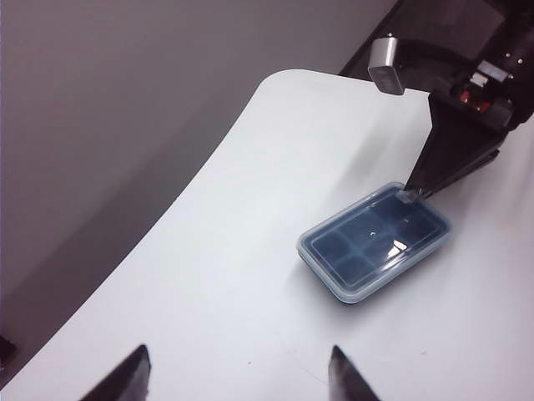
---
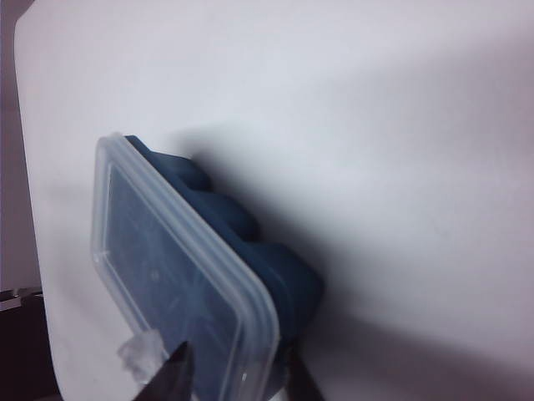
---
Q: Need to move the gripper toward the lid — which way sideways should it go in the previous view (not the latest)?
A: right
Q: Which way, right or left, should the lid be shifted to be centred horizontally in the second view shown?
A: right
